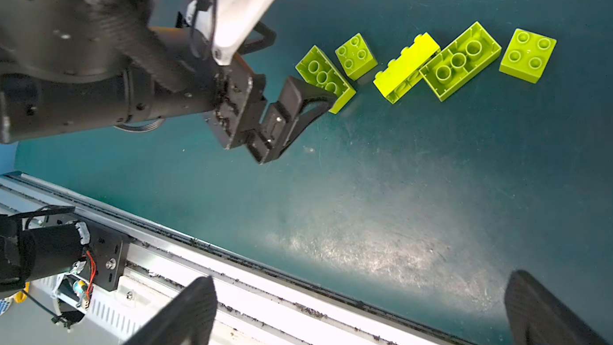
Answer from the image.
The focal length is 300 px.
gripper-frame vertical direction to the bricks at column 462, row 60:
up
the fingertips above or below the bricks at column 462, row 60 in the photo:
below
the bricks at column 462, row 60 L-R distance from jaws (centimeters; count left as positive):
-10
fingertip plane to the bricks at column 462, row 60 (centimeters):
21
